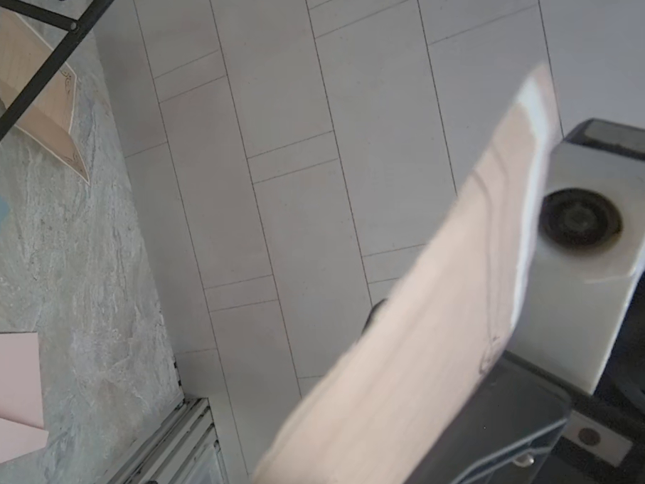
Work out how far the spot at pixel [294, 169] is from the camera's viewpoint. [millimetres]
721 mm
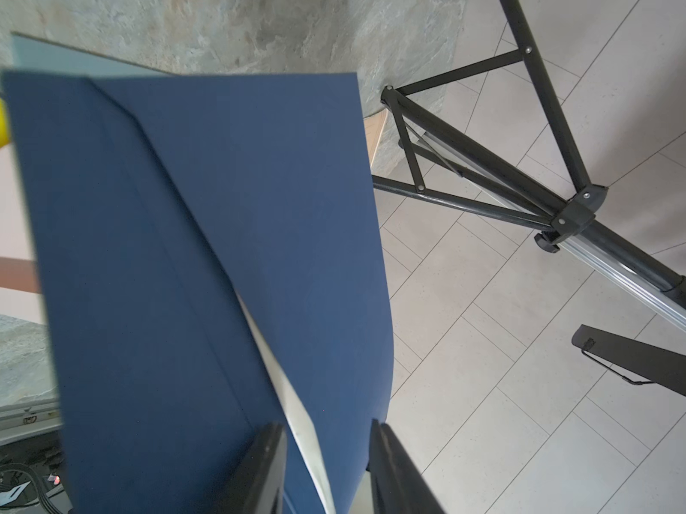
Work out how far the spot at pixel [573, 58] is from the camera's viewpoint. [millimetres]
398 mm
